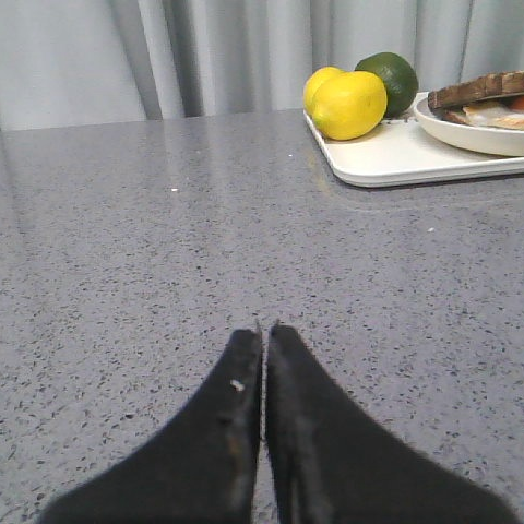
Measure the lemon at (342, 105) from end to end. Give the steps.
True size ≈ 7.2 cm
Edge pixels: (311, 105), (385, 105)
Size in the image = 385 − 311 = 74 px
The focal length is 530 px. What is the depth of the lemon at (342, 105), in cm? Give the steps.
Distance = focal length × true size ÷ size in the image = 530 × 7.2 ÷ 74 = 51.6 cm
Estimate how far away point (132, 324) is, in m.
0.271
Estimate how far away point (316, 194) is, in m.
0.411
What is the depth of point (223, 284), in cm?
30.0
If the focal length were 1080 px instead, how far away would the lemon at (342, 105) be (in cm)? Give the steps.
Distance = focal length × true size ÷ size in the image = 1080 × 7.2 ÷ 74 = 105.1 cm
